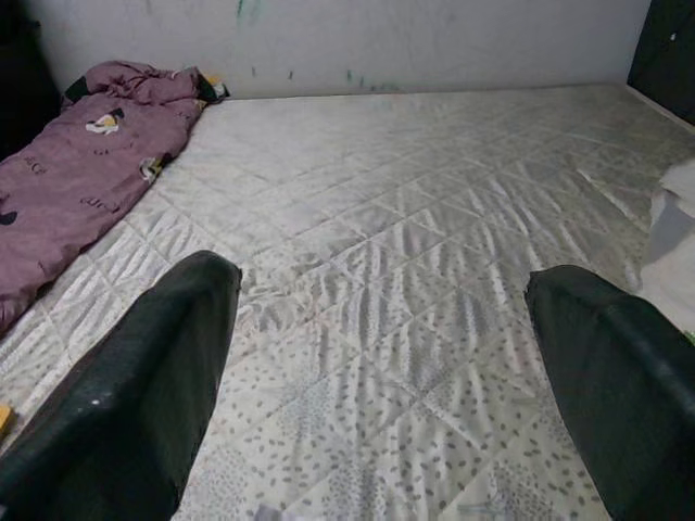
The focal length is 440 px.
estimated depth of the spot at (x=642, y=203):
81.4 cm
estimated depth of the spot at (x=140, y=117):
122.2 cm
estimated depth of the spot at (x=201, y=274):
8.3 cm
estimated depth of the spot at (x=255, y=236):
80.3 cm
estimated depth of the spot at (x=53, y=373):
58.4 cm
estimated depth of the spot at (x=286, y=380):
54.7 cm
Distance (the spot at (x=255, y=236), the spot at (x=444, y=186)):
39.4 cm
